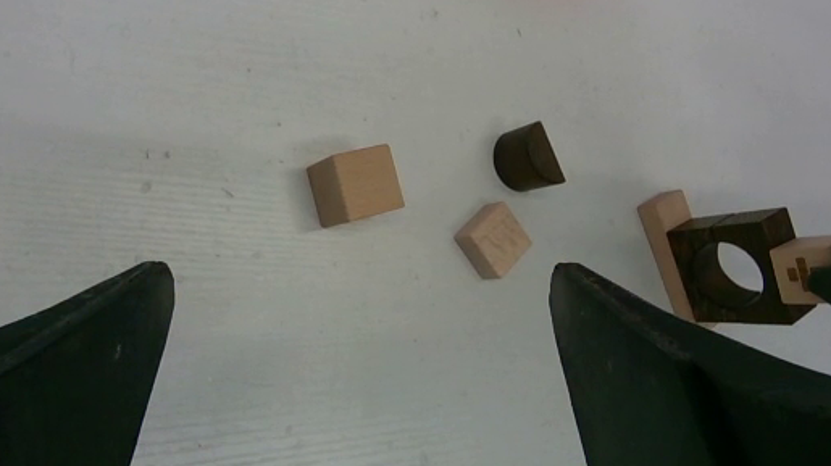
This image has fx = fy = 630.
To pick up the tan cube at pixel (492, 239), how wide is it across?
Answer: 3.4 cm
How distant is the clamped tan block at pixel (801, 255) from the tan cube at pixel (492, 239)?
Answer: 17.1 cm
